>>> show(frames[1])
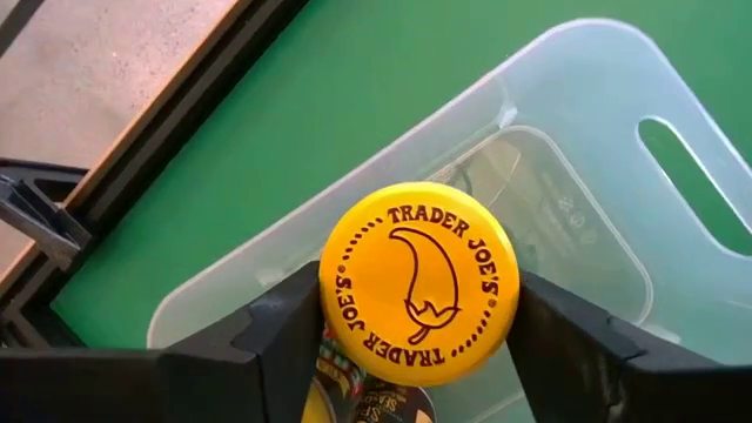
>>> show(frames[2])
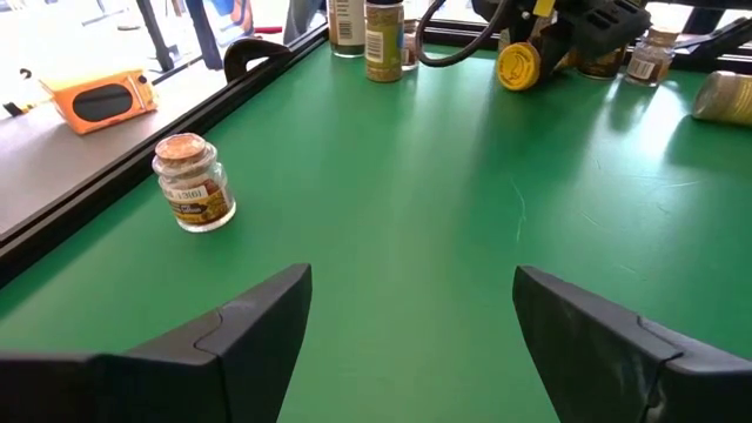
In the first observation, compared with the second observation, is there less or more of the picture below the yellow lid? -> less
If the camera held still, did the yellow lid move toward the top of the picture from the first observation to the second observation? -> yes
